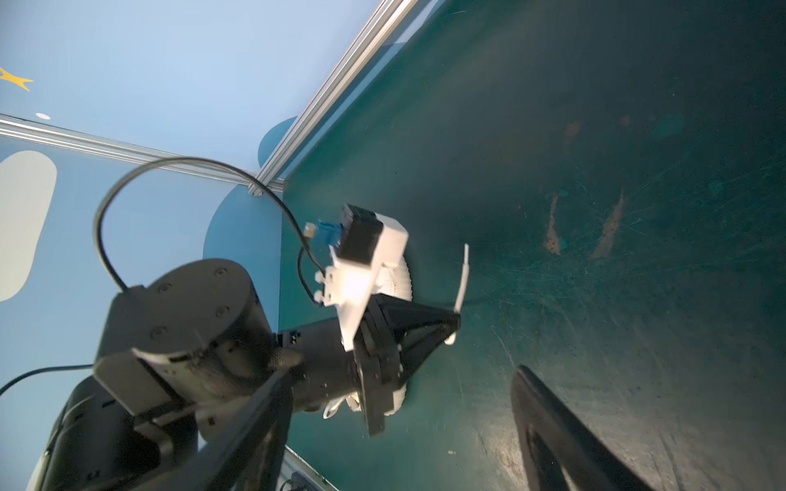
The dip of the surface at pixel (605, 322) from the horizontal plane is 0 degrees.
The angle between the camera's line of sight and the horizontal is 40 degrees.
